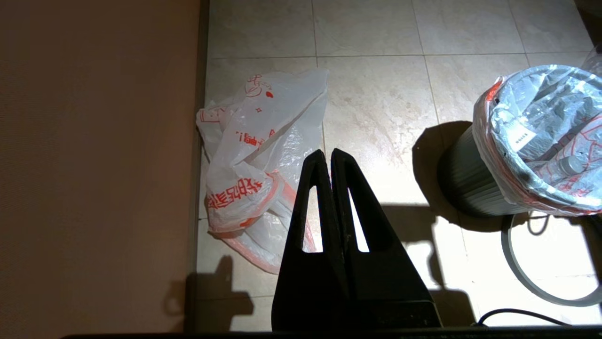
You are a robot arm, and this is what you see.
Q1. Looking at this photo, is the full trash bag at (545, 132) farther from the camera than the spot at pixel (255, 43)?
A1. nope

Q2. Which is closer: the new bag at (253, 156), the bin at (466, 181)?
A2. the new bag

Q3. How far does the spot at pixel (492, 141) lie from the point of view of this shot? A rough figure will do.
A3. 52 cm

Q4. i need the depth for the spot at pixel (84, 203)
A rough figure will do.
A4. 32 cm

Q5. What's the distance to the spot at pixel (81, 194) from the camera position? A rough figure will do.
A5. 31 cm

